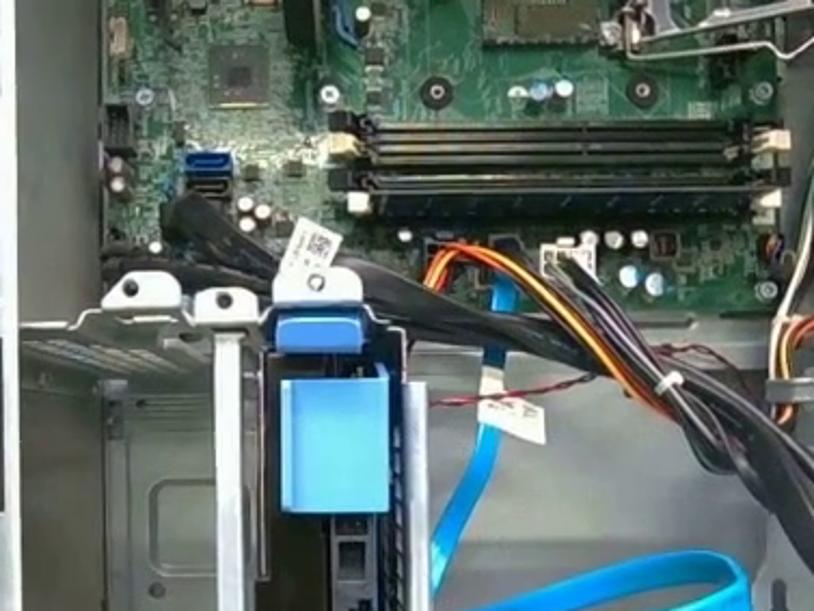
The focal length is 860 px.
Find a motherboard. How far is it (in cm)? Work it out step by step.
Location: (409, 74)
Endpoints: (104, 105), (778, 105)
Span in pixels = 778 - 104 = 674 px
True span ≈ 24.2 cm
Depth = focal length * true span / span in pixels = 860 * 24.2 / 674 = 30.9 cm
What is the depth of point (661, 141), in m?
0.301
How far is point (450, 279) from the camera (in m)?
0.277
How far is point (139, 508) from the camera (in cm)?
32.1
